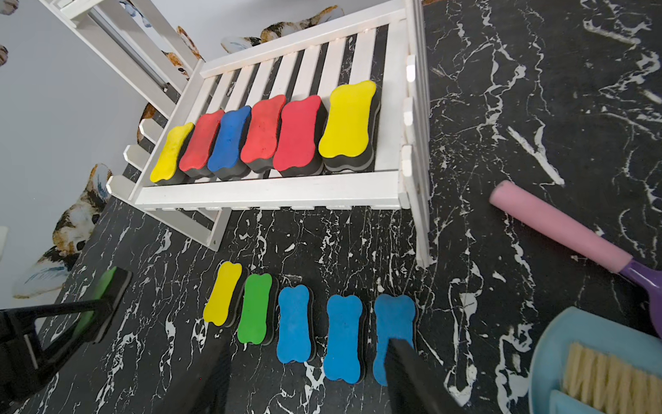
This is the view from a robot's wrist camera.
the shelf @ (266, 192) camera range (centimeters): 23.0
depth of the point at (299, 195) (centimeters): 21.7
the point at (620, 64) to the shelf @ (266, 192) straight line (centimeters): 39.3
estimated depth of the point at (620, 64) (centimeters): 32.1
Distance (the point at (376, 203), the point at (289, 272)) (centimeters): 19.3
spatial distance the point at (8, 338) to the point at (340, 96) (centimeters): 33.1
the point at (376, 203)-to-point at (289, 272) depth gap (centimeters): 15.6
